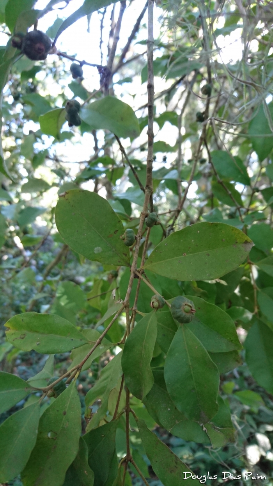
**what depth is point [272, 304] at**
Looks like 25.1 centimeters.

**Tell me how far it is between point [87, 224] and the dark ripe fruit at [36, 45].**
11.1 centimeters or so.

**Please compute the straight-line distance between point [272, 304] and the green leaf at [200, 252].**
I'd say 11.2 centimeters.

